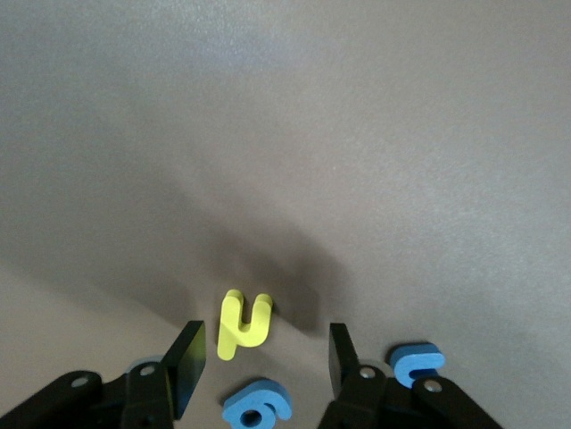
Query: Now determine: the spot at x=547, y=193 or the spot at x=179, y=400, which is farther from the camera?
Result: the spot at x=547, y=193
Query: Where along the depth axis is the spot at x=136, y=130, counting from the camera?
Result: about 151 millimeters
Query: ok so the spot at x=348, y=290 and the spot at x=64, y=384, which one is further away from the camera in this shot
Result: the spot at x=348, y=290
